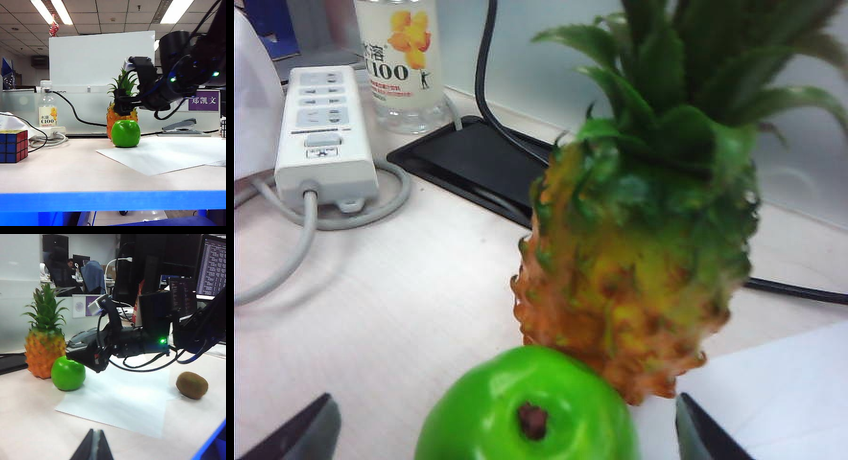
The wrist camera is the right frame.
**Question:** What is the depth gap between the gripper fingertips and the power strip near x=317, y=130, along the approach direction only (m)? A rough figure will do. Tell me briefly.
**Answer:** About 0.23 m.

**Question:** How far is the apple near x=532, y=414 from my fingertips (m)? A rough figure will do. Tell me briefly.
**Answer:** About 0.04 m.

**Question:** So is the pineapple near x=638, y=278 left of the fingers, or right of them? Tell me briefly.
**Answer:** It's right for the pineapple near x=638, y=278.

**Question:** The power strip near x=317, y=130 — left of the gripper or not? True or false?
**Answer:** True

